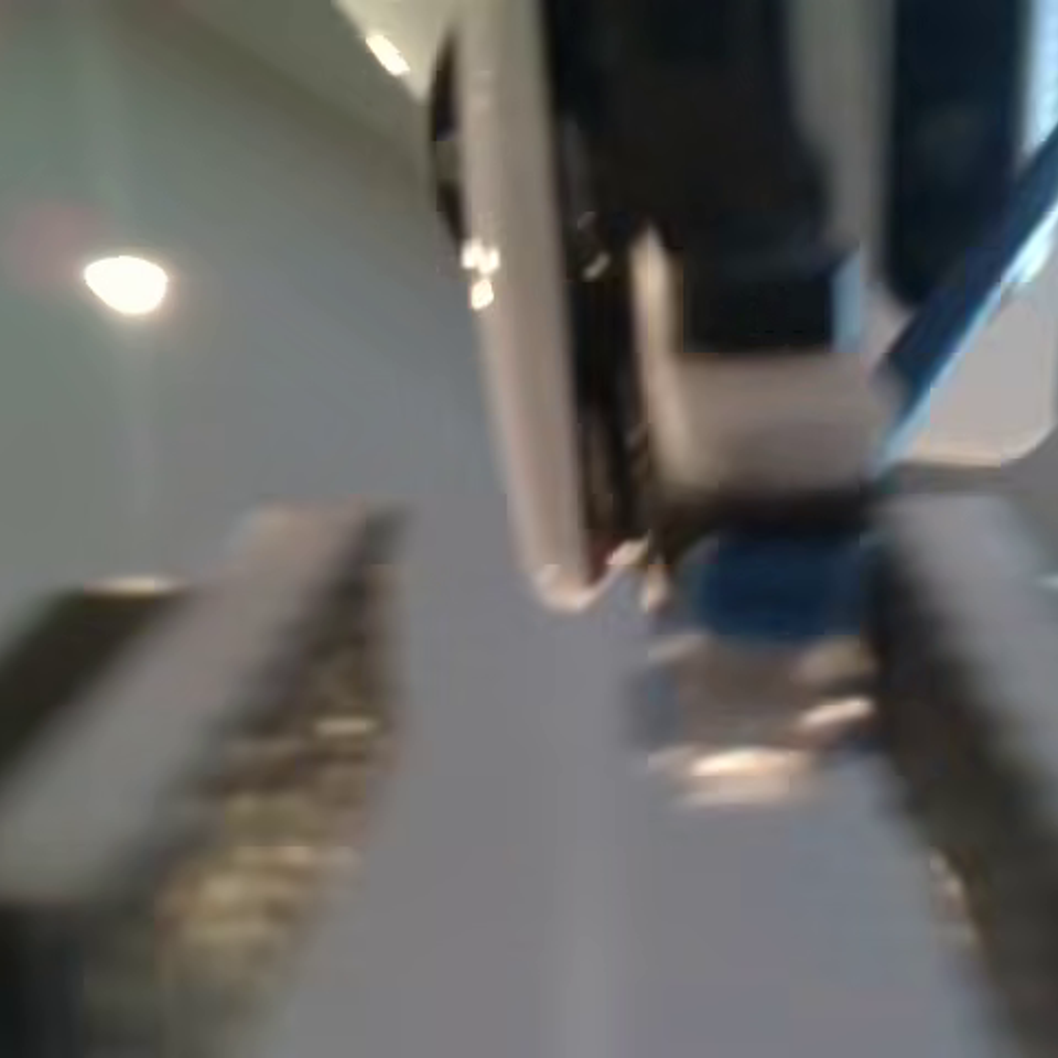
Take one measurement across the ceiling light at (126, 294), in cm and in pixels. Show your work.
Real span ≈ 9.2 cm
Edge pixels: (126, 254), (126, 318)
Span in pixels = 318 - 254 = 64 px
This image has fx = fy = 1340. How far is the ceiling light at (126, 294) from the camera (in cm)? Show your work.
Depth = focal length × real span / span in pixels = 1340 × 9.2 / 64 = 192.6 cm
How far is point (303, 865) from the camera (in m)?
0.08
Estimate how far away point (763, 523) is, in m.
0.11
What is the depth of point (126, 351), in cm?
193.0
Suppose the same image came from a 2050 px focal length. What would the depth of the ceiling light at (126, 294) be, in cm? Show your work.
Depth = focal length × real span / span in pixels = 2050 × 9.2 / 64 = 294.7 cm
